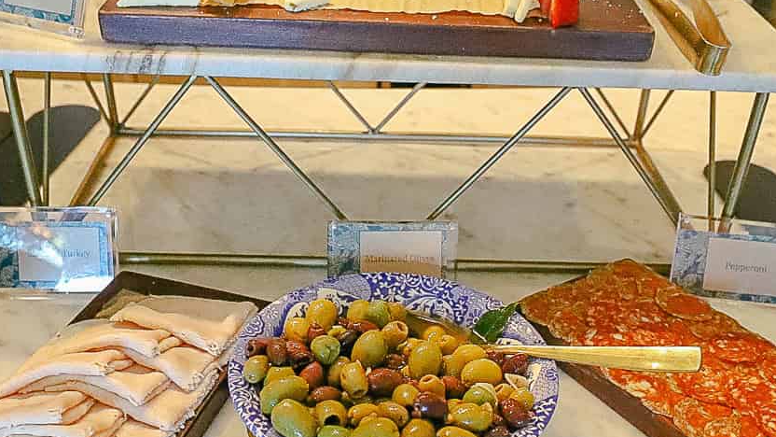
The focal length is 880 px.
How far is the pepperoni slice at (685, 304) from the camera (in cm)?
100.2
